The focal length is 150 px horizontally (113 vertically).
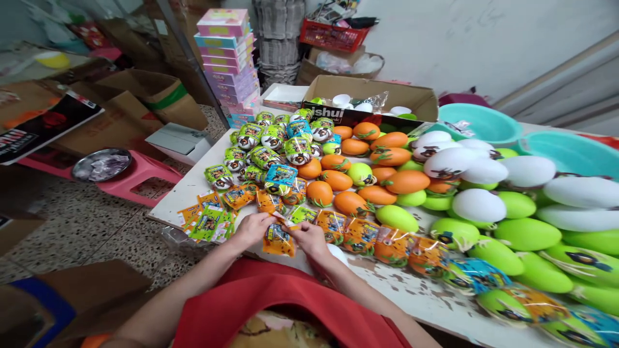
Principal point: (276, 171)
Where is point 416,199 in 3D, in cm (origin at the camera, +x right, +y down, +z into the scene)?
(46.6, 12.5, 50.1)

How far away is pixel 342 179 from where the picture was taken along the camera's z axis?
531mm

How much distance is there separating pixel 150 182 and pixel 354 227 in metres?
1.772

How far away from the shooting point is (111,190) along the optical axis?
2.895 ft

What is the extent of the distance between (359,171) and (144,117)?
62.32 inches

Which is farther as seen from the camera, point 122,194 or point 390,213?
point 122,194

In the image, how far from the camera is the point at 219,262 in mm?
265

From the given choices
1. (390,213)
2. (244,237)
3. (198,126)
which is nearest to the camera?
(244,237)

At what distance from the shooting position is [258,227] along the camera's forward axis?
316 millimetres

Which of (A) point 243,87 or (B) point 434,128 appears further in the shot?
(B) point 434,128

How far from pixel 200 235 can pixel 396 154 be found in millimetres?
772

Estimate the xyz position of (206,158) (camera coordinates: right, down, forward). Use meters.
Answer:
(-0.331, -0.079, 0.711)

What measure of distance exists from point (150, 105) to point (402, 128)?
167.5 centimetres

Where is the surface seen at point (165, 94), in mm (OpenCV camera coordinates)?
(-855, -791, 1158)

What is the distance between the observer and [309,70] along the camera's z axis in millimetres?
1316

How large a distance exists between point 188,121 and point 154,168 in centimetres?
83.3

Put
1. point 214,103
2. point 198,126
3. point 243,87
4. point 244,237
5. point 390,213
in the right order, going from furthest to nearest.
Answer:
point 198,126, point 214,103, point 243,87, point 390,213, point 244,237

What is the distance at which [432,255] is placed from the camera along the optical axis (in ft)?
1.322

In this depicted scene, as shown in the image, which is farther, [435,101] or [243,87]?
[435,101]

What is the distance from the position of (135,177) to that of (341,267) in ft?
3.956

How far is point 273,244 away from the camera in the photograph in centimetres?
34.9

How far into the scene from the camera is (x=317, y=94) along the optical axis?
2.752 feet

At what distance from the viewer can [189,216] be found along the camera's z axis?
55.6 cm
